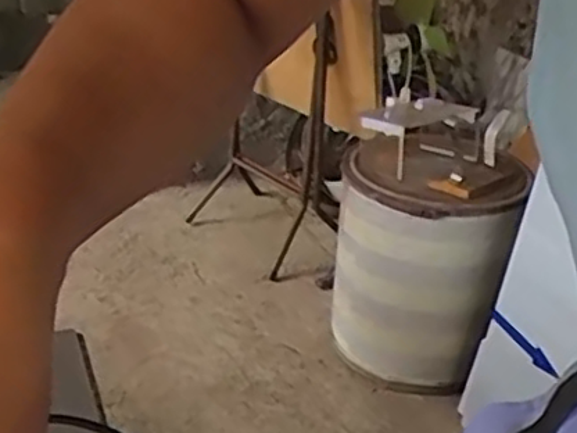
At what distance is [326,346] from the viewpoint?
1929 mm

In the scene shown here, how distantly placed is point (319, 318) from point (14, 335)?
181.1 cm

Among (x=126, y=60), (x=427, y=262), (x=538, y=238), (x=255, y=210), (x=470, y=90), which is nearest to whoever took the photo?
(x=126, y=60)

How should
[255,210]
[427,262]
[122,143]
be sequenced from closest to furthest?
[122,143] < [427,262] < [255,210]

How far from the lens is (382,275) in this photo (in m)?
1.717

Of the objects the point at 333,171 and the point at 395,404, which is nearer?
the point at 395,404

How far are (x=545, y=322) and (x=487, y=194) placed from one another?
31.1 cm

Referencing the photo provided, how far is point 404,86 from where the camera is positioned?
6.773ft

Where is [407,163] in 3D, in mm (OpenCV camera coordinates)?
(251, -113, 1694)

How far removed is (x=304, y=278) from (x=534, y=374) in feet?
2.792

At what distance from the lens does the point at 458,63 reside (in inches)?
107.18

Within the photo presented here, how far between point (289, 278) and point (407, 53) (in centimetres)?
67.7

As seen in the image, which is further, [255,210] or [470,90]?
[470,90]

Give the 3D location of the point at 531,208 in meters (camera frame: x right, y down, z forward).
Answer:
(0.452, -0.014, 1.491)

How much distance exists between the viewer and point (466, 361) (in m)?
1.745

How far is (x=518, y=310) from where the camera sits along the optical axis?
4.905ft

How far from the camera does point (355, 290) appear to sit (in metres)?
1.754

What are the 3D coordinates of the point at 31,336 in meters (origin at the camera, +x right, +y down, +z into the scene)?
(-0.078, 0.036, 0.239)

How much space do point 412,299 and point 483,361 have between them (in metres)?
0.186

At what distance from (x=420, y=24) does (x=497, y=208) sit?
0.625m

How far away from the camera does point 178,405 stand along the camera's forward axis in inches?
67.98

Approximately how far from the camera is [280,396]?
1735 millimetres

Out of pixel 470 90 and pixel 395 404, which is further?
pixel 470 90
